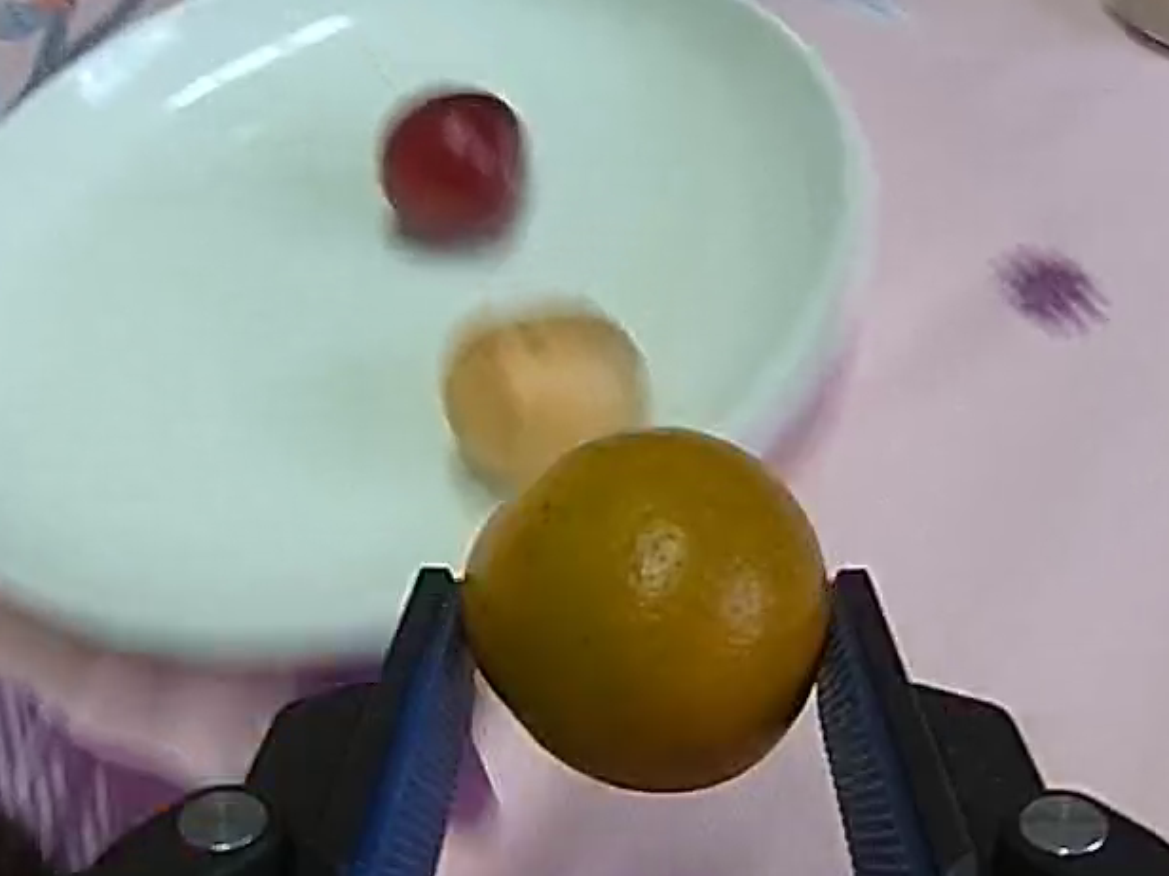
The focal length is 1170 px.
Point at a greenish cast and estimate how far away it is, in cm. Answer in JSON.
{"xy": [649, 607], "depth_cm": 10.4}
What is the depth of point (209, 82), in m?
0.353
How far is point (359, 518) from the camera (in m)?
0.246
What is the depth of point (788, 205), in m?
0.283
